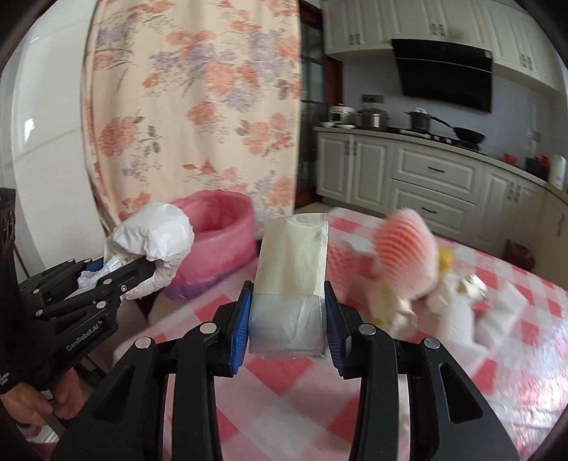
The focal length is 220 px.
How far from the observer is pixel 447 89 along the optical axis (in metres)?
1.16

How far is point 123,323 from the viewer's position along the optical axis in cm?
46.7

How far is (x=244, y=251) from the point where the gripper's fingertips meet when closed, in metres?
0.26

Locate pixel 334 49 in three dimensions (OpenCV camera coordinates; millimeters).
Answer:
(490, -1849, 1558)

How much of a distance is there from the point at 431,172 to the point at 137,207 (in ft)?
5.69

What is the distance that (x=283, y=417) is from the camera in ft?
0.51

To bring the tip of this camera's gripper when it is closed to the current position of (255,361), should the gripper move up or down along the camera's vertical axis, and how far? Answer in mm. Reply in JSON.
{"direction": "down", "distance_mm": 107}

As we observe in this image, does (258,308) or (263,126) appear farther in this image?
(263,126)

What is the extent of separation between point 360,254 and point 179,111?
54.6cm

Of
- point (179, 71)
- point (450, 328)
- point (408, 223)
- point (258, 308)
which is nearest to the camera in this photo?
point (258, 308)

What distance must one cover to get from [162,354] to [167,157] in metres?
0.54

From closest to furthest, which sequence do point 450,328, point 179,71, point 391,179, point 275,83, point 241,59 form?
point 450,328, point 179,71, point 241,59, point 275,83, point 391,179

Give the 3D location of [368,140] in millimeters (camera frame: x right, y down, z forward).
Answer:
(683, -771, 1600)

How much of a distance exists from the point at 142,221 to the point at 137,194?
1.254ft

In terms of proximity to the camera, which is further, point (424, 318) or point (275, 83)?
point (275, 83)

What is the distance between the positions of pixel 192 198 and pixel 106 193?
0.23 meters

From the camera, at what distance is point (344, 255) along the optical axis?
278 mm

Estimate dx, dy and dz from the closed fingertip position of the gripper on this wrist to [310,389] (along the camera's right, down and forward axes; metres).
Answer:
(0.025, 0.122, 0.054)

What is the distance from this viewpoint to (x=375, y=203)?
5.835 feet

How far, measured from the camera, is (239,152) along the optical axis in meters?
0.61

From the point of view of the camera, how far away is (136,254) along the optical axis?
5.42 inches

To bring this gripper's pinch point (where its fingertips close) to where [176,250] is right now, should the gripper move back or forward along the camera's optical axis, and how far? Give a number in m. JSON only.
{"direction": "forward", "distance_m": 0.022}

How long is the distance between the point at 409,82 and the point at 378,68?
447mm

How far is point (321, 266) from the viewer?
112 millimetres

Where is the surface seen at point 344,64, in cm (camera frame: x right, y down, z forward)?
(67.5, -192.8, 186.7)

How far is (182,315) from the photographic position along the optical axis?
0.28 m

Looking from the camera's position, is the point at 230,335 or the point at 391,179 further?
the point at 391,179
